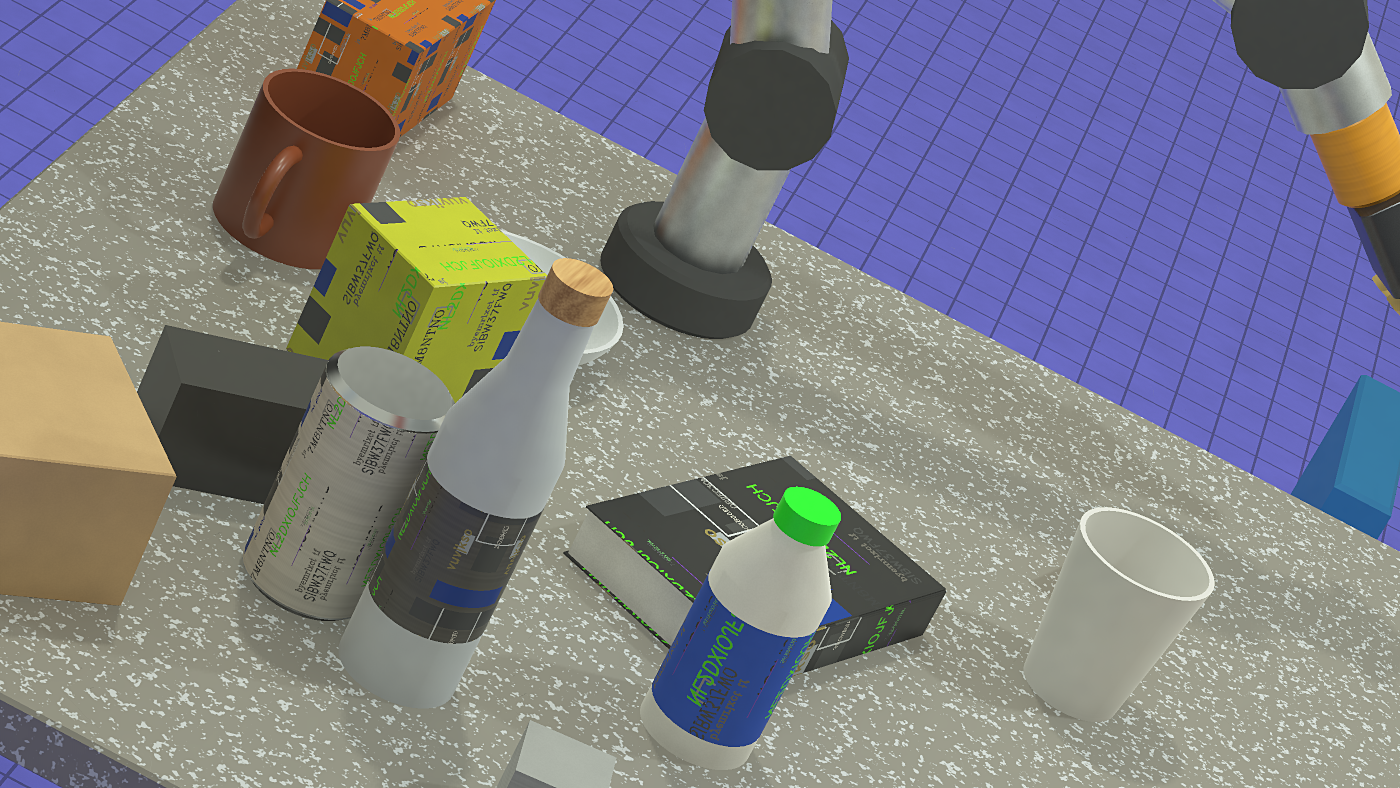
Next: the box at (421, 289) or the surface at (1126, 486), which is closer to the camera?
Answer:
the box at (421, 289)
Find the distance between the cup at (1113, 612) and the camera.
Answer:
2.14m
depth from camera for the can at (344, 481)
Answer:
1.91m
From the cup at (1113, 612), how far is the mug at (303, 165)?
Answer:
0.50m
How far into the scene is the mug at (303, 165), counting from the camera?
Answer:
2.20m
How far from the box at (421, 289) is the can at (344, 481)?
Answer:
0.20m
